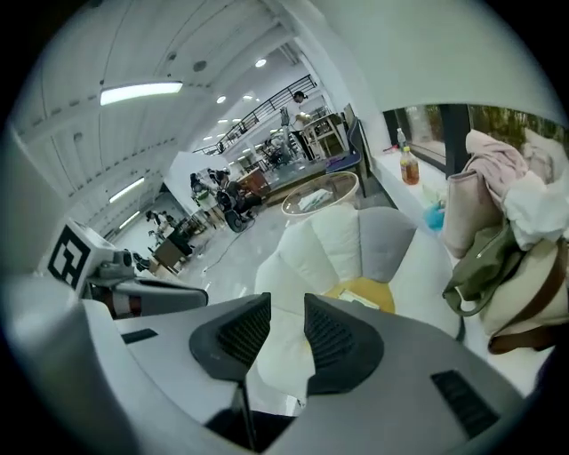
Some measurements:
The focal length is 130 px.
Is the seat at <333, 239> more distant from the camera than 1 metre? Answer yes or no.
No
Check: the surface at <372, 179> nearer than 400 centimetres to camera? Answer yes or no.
Yes
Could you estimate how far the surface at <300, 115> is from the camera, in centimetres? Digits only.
226.2
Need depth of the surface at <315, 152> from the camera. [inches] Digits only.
98.4
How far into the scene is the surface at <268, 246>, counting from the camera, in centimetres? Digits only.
150.3
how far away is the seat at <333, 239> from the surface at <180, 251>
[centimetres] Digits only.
323.6
